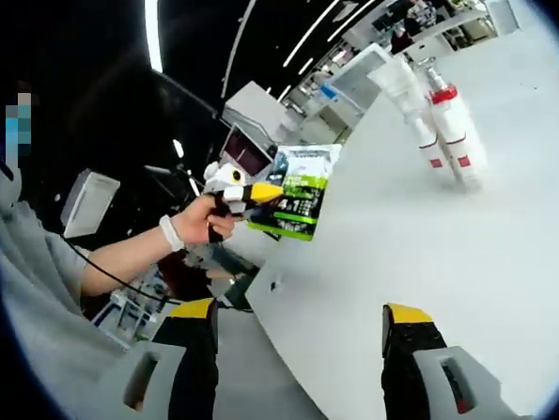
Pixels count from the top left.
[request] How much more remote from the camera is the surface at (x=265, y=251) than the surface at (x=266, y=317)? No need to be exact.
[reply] 1.5 m
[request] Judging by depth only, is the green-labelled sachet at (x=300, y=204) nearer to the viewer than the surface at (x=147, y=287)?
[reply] Yes
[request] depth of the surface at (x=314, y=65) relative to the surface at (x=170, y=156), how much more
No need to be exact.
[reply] 1.1 m
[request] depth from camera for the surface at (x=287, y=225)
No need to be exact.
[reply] 0.3 m
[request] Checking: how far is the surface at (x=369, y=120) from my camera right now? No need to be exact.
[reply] 0.7 m
